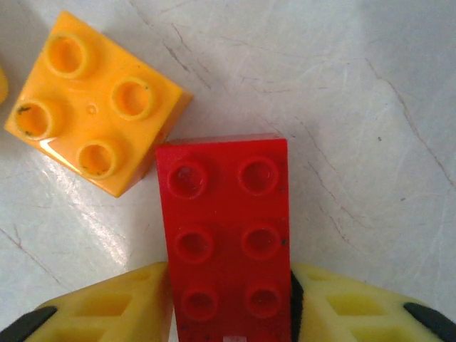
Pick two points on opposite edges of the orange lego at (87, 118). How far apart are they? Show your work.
Actual size: about 3.1 cm
Opposite edges: (61, 162), (128, 52)
Size in the image = sqrt((128 - 61)^2 + (162 - 52)^2) = 129 px
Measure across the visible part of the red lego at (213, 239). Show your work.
Actual size: about 3.1 cm
Opposite edges: (166, 241), (289, 237)
Size in the image = sqrt((289 - 166)^2 + (241 - 237)^2) = 123 px
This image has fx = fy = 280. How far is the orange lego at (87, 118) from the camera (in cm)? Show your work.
Distance from the camera = focal length * actual size / size in the image = 280 * 3.1 / 129 = 6.7 cm
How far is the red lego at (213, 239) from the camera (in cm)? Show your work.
Distance from the camera = focal length * actual size / size in the image = 280 * 3.1 / 123 = 7.1 cm
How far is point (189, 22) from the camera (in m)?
0.08
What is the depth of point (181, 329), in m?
0.08
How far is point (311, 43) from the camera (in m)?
0.08
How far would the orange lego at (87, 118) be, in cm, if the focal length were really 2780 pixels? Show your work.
Distance from the camera = focal length * actual size / size in the image = 2780 * 3.1 / 129 = 66.8 cm
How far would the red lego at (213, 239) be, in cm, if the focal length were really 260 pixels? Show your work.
Distance from the camera = focal length * actual size / size in the image = 260 * 3.1 / 123 = 6.6 cm
